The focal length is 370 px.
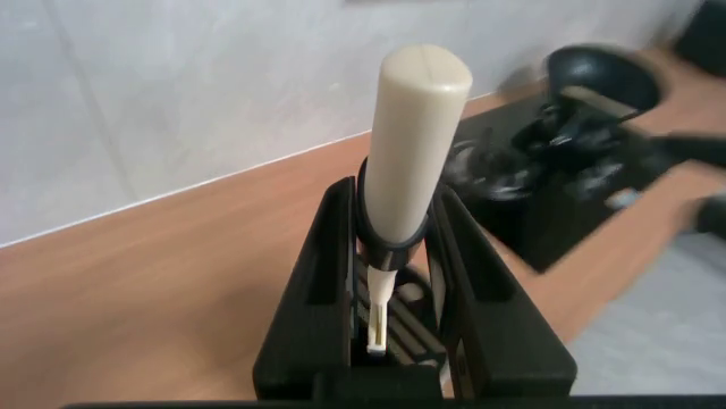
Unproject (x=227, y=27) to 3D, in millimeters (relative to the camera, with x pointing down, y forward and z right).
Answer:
(-294, 590, -216)

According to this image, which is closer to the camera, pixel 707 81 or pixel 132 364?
pixel 132 364

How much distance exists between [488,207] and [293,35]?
1.629 feet

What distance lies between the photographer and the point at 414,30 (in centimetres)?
85.0

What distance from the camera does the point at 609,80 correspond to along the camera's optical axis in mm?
964

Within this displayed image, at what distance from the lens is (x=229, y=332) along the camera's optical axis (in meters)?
0.491

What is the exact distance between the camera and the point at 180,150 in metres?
0.671

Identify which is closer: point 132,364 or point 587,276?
point 132,364

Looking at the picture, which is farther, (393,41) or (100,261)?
(393,41)

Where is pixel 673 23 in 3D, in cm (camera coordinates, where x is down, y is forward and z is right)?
(-72.9, 141.4, 122.8)

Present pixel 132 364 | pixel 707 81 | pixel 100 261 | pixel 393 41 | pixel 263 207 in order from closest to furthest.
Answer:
pixel 132 364 → pixel 100 261 → pixel 263 207 → pixel 393 41 → pixel 707 81

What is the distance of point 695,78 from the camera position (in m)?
1.302

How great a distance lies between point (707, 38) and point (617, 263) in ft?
4.057

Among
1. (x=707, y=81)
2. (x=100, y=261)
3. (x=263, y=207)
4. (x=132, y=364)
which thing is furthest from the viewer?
(x=707, y=81)

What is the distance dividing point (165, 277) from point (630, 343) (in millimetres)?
1743

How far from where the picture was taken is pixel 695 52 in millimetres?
1327

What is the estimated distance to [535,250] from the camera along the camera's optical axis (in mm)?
658

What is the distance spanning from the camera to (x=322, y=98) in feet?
2.639

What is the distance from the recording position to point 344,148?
87.9 cm

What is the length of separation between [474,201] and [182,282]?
54.1 cm

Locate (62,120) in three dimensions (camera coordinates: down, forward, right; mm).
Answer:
(-128, 526, -431)

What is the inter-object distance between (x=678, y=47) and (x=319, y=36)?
1.486 meters

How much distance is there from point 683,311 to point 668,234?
1.251m
